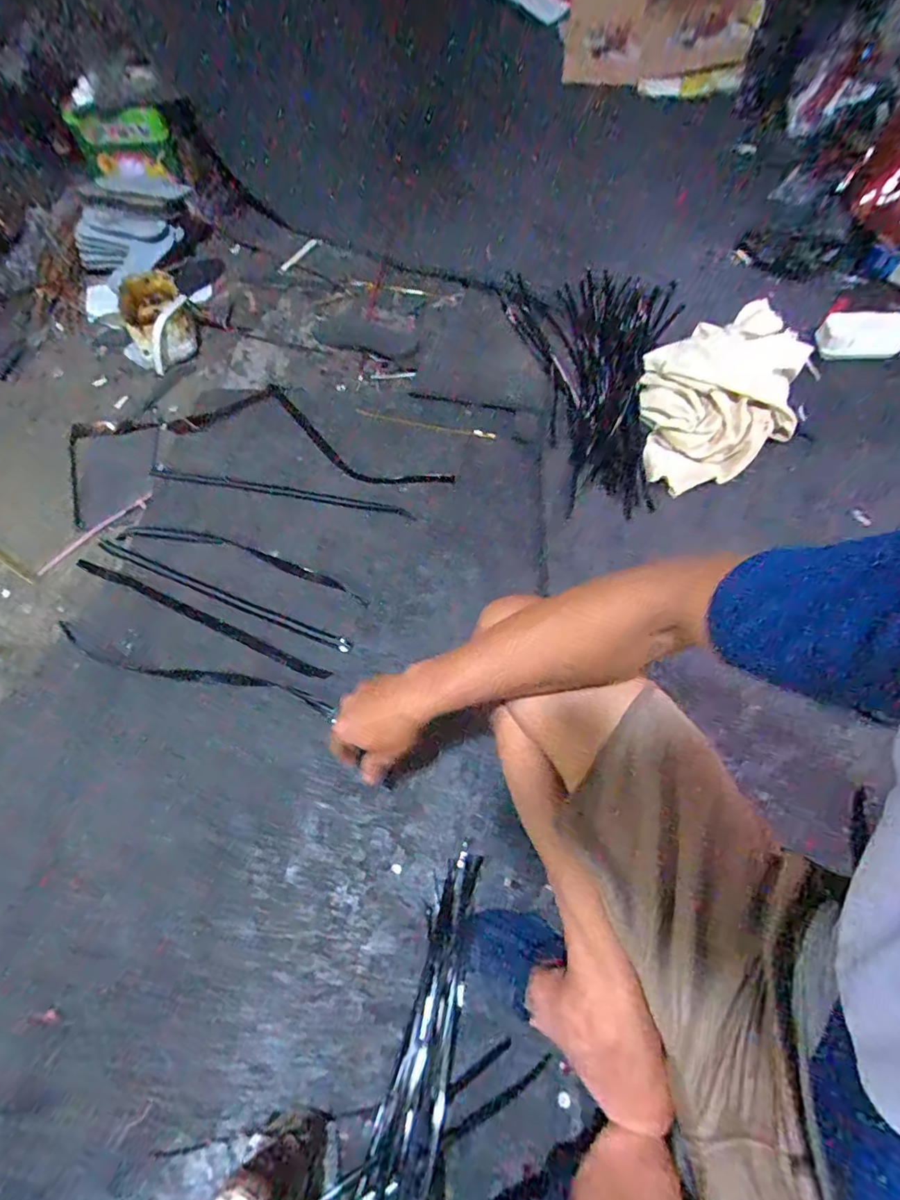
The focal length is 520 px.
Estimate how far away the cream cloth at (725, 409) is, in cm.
85.7
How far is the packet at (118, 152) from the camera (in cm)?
130.9
